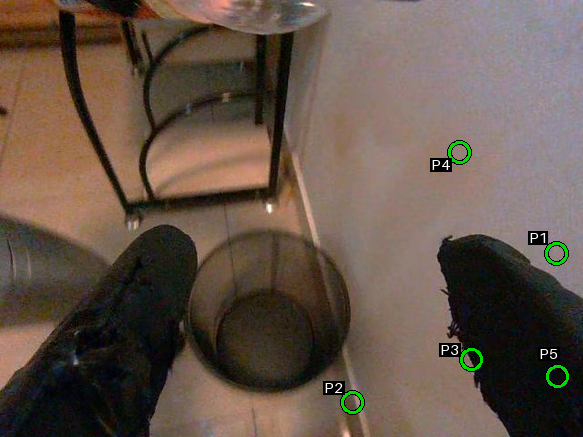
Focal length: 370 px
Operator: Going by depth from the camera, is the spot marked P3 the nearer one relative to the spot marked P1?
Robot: Yep.
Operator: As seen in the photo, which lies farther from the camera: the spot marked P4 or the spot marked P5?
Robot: spot marked P4
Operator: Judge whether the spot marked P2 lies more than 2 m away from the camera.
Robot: Nope.
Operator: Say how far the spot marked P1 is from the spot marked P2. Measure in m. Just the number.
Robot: 0.593
